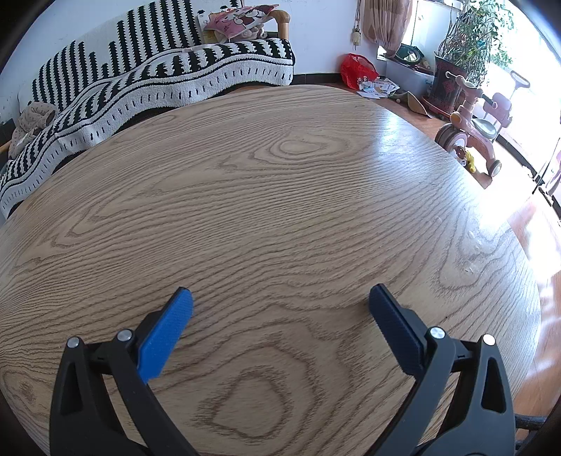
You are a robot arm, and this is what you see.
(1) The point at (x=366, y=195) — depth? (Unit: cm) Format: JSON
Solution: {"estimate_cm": 16.4}
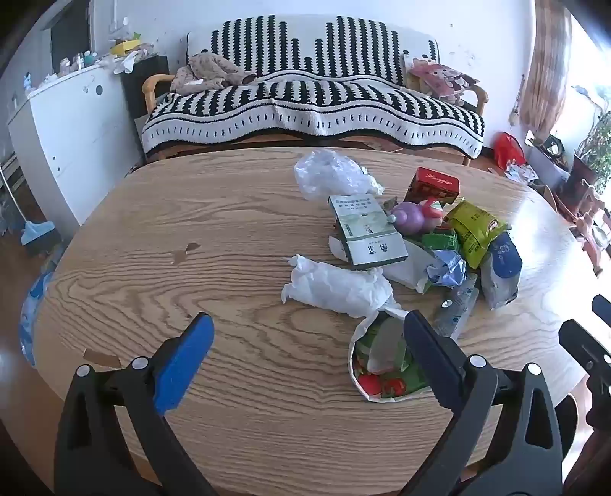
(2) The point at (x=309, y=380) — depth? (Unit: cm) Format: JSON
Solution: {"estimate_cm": 17.5}
